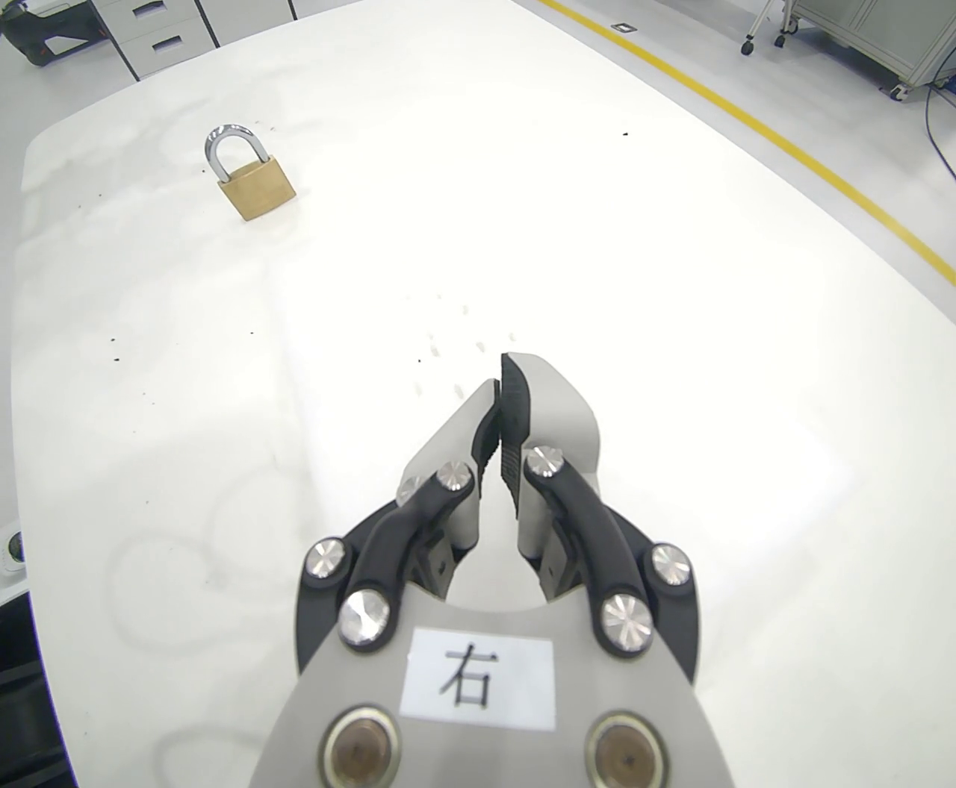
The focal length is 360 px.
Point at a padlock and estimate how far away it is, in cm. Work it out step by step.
Position in the image: (257, 187)
Edge pixels: (219, 183), (268, 154)
Size in pixels = √((268 - 219)² + (183 - 154)²) = 57 px
Actual size ≈ 4.2 cm
Distance from the camera = focal length × actual size / size in pixels = 360 × 4.2 / 57 = 26.5 cm
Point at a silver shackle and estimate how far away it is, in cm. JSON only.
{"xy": [230, 130], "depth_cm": 23.1}
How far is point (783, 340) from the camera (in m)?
0.210
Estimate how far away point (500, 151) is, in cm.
29.9
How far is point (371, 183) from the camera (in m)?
0.291
